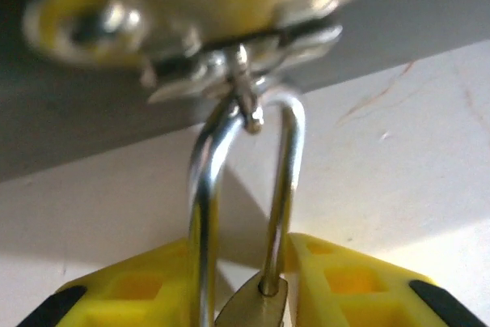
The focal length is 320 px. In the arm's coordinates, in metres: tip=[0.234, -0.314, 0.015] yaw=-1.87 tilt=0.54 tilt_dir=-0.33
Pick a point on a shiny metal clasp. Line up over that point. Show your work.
Shiny metal clasp: pixel (257, 304)
Going straight down, the gripper lands at: (245, 250)
Error right in the picture ~ 0.002 m
Error up in the picture ~ -0.010 m
Picture right, in the arm's axes = (cos(yaw), sin(yaw)) = (cos(-1.87), sin(-1.87)) = (-0.295, -0.956)
Picture up, in the arm's axes = (-sin(yaw), cos(yaw)) = (0.956, -0.295)
Move = error right * picture right + error up * picture up = 0.002 * (-0.295, -0.956) + (-0.010) * (0.956, -0.295) = (-0.010, 0.001) m
Goal = tip + move = (0.234, -0.314) + (-0.010, 0.001) = (0.224, -0.313) m
Length of the move = sqrt((-0.010)**2 + 0.001**2) = 0.010 m
Lined up already (within 0.02 m)? 0.010 < 0.02, so yes
